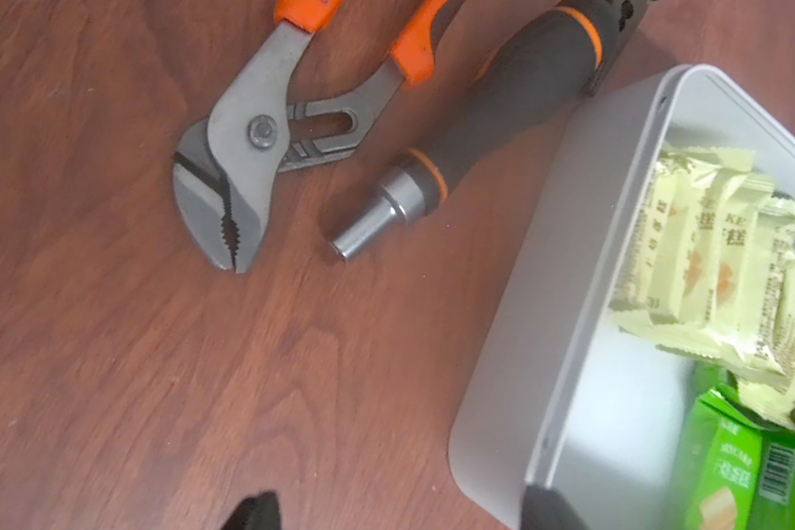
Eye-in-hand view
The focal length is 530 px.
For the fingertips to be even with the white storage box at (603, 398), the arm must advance 12.2 cm.
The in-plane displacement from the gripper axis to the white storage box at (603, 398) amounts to 9.2 cm to the right and 10.1 cm down.
